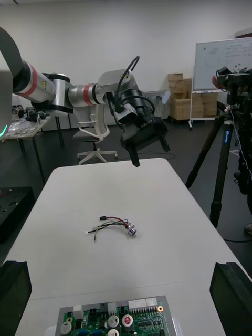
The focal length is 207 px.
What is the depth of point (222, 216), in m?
2.041
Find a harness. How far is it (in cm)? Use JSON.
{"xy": [131, 230], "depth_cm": 73.9}
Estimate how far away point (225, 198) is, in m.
2.318
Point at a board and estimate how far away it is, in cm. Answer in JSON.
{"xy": [116, 317], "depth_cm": 33.1}
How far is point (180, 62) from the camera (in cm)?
471.7
